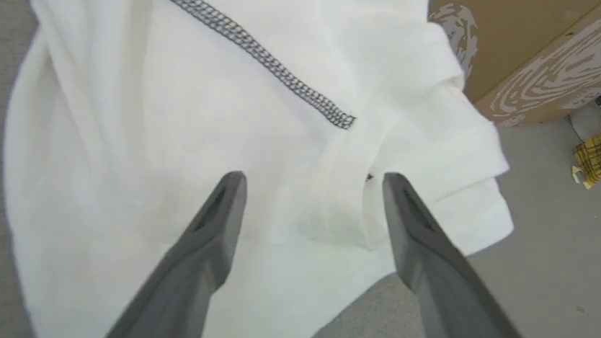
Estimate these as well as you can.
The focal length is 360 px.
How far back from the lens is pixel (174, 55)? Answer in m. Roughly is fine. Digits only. 0.15
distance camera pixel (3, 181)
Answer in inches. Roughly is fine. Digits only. 5
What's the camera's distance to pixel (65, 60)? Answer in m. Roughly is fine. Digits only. 0.13
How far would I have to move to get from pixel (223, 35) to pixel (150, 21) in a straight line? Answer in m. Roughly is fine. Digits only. 0.03
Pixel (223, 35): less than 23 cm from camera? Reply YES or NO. YES.
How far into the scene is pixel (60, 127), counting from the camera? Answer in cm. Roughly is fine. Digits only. 13
